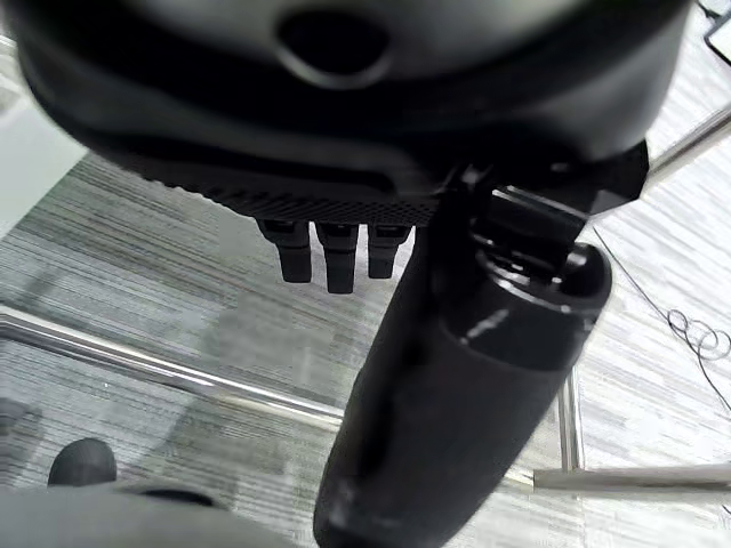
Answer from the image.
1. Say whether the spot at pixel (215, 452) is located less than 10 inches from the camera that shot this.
no
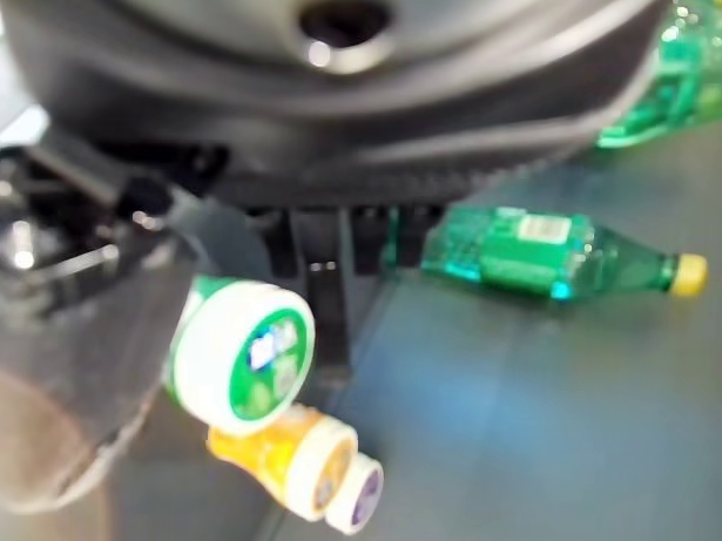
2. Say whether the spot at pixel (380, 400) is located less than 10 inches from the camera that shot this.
no
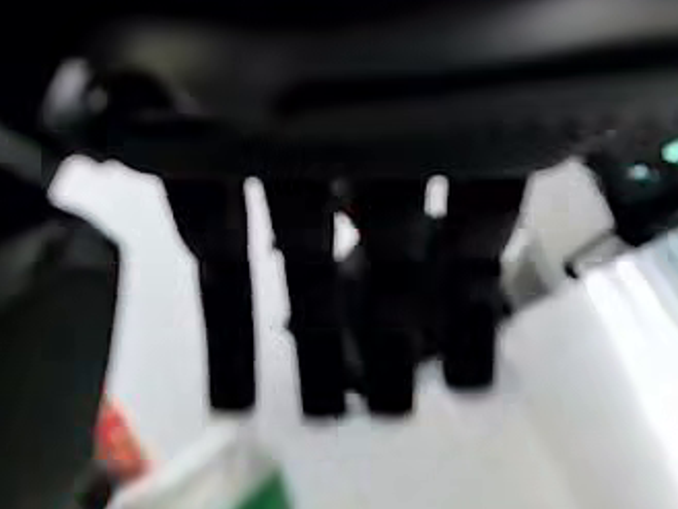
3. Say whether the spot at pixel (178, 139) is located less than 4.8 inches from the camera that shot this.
yes
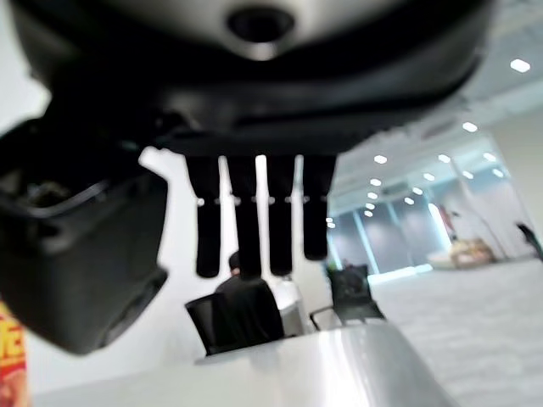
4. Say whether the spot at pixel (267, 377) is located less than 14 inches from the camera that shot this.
yes
